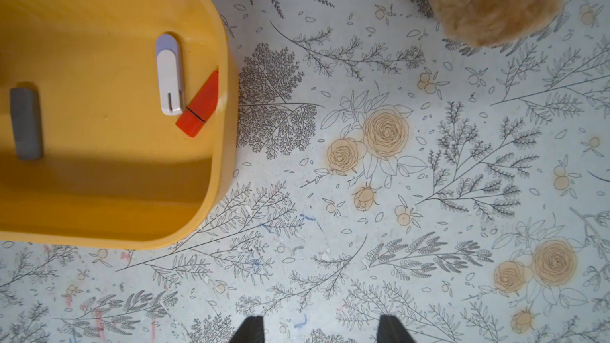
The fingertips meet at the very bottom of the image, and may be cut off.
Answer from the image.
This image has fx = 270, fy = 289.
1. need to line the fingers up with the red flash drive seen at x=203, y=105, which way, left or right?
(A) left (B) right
(A)
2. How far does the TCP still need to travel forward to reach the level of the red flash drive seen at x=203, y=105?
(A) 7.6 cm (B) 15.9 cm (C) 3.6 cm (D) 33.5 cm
(B)
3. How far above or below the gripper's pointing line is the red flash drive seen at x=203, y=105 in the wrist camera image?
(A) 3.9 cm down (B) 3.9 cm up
(B)
